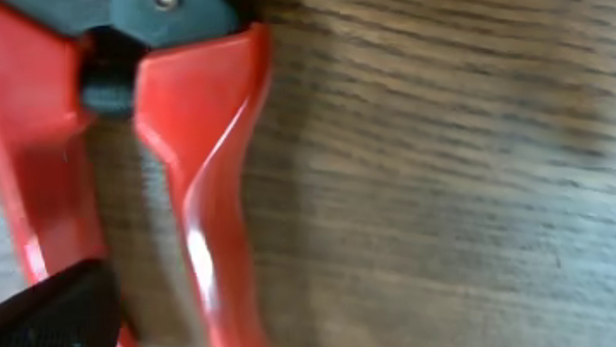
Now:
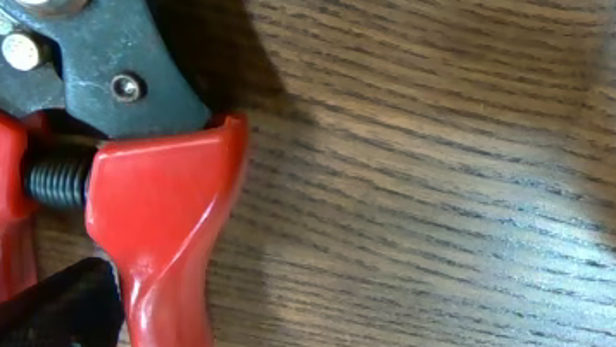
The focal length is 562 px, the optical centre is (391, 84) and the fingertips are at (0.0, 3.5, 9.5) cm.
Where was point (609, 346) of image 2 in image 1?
[615, 234]
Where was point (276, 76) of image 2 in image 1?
out of view
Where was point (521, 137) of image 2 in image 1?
[517, 33]
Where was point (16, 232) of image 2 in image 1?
[75, 141]
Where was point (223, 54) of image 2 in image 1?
out of view
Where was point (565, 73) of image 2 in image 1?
out of view
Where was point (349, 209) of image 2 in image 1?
[367, 114]
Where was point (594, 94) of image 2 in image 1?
out of view
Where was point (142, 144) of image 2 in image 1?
[180, 49]
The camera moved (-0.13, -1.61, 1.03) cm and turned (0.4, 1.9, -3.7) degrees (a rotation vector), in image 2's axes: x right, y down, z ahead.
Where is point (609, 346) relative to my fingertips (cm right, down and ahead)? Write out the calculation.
In image 1: (615, 234)
Lens distortion: small
With the camera's turn undone = (615, 234) rotated by (-0.4, -1.9, 3.7) degrees = (584, 250)
Parallax in y = 250 - 346 = -96 px
Pixels from centre = 250 - 84 = 166 px
Depth = (focal length × move down - pixels from centre × move ahead) / parallax = (562 × (-1.61) - 166 × 1.03) / (-96) = (-904.82 - 170.98) / (-96) = -1075.8 / (-96) = 11.2 cm
Right of the camera = (x - centre x) × depth / focal length = (609 - 391) × 11.2 / 562 = 4.3 cm
Down from the camera = (y - centre y) × depth / focal length = (346 - 84) × 11.2 / 562 = 5.2 cm
Offset = (right, down, depth) - fingertips = (4.3, 5.2, 11.2) - (0.0, 3.5, 9.5) = (4.3, 1.7, 1.7) cm
Between the fingers? no
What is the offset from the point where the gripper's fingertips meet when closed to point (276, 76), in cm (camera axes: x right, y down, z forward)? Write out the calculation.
In image 1: out of view, so can't triangulate
Estimated depth ≈ 9.1 cm
Right of the camera = (x - centre x) × depth / focal length = (276 - 391) × 9.1 / 562 = -1.9 cm
Down from the camera = (y - centre y) × depth / focal length = (76 - 84) × 9.1 / 562 = -0.1 cm
Offset = (right, down, depth) - fingertips = (-1.9, -0.1, 9.1) - (0.0, 3.5, 9.5) = (-1.9, -3.6, -0.4) cm
Between the fingers? no
